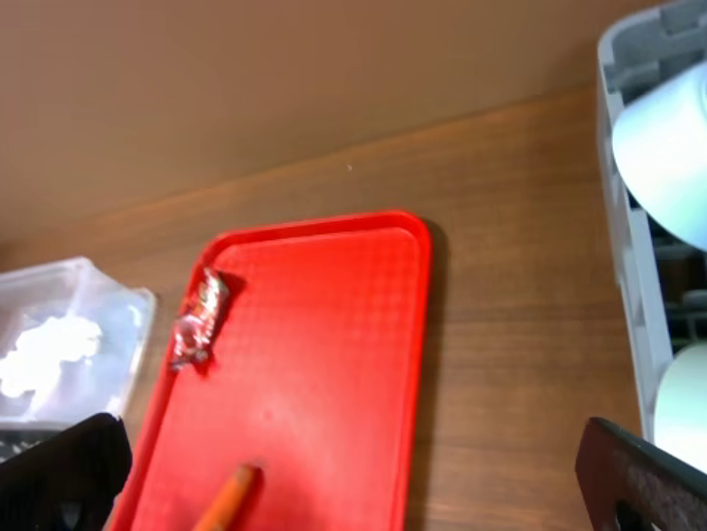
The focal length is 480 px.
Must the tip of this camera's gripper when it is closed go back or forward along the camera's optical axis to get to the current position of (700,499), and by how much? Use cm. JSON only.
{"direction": "back", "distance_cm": 3.1}

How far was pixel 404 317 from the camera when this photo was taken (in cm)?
43.3

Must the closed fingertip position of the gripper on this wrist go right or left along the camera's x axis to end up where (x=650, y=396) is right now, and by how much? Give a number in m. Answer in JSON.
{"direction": "right", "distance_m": 0.169}

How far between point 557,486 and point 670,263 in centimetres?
17.8

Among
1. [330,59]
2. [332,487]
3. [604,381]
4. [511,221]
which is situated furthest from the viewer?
[330,59]

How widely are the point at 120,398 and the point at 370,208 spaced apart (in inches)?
14.31

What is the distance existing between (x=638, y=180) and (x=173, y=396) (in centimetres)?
47.6

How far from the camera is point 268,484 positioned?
0.42 metres

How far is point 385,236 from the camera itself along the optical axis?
0.48m

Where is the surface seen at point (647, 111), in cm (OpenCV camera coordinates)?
(17.3, -9.1, 28.0)

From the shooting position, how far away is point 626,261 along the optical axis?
1.027ft

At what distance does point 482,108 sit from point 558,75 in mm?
77

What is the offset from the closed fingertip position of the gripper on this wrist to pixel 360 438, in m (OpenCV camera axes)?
(0.007, 0.110, 0.305)

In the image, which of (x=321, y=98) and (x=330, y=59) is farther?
(x=321, y=98)

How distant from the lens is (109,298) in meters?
0.55

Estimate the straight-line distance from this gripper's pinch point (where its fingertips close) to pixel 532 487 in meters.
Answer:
0.29

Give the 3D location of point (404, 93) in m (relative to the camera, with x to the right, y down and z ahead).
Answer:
(0.052, -0.177, 0.492)

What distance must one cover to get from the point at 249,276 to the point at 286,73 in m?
0.22

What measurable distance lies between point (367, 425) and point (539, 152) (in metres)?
0.29

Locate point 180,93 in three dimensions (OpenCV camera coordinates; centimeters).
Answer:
(-19.1, -18.9, 52.1)

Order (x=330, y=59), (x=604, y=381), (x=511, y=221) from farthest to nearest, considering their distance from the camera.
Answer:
(x=330, y=59)
(x=511, y=221)
(x=604, y=381)

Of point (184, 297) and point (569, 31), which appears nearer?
point (569, 31)

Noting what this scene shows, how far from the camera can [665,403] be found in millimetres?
221

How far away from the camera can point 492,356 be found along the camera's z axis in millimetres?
383

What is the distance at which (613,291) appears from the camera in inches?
14.29

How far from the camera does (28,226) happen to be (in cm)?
82.9

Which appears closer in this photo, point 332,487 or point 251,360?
point 332,487
